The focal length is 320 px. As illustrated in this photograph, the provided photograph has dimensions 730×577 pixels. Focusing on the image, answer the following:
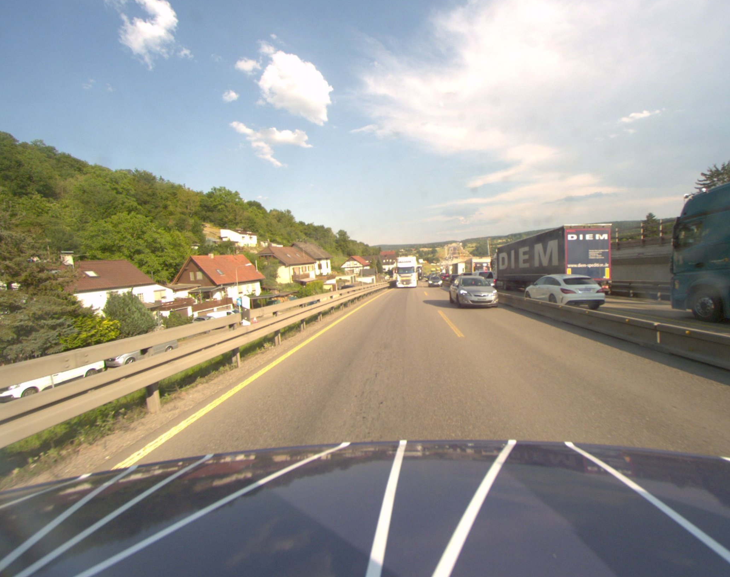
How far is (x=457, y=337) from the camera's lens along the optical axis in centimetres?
812

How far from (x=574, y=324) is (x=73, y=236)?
57914 millimetres

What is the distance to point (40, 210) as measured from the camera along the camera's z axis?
52.6 metres

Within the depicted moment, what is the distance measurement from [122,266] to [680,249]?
49694 millimetres

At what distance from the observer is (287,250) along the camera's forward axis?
2804 inches

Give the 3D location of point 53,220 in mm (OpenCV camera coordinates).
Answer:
(-42764, -9513, 50543)

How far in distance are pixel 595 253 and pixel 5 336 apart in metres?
35.1

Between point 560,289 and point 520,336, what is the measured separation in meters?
5.04

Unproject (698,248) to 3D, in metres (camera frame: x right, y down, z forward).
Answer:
(9.64, -1.13, 8.15)

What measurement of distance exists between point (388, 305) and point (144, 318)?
24477 mm

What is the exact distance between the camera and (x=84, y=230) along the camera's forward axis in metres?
58.0

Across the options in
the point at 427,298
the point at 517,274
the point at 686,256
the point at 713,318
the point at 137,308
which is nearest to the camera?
the point at 713,318

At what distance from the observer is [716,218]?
752 centimetres

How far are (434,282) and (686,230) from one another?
32471 millimetres

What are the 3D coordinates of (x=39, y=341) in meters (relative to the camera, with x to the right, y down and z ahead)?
(-20.79, 3.42, 23.82)

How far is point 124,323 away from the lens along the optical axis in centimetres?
2939

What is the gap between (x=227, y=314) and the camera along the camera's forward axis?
4381 centimetres

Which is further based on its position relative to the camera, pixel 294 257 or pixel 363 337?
pixel 294 257

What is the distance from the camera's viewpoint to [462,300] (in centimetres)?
1455

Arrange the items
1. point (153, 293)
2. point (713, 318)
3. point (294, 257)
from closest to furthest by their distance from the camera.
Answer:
1. point (713, 318)
2. point (153, 293)
3. point (294, 257)

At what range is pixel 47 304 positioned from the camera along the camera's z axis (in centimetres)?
2482

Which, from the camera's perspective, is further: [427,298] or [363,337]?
[427,298]

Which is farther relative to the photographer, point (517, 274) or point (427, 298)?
point (517, 274)
